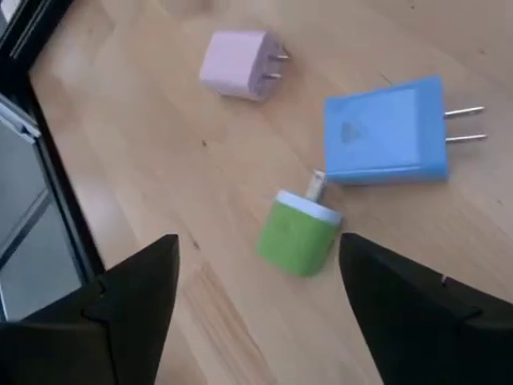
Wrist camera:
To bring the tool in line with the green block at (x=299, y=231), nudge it right.
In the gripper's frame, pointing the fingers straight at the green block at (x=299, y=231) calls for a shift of 2 centimetres right and 3 centimetres down.
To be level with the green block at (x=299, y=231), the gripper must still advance 6 centimetres.
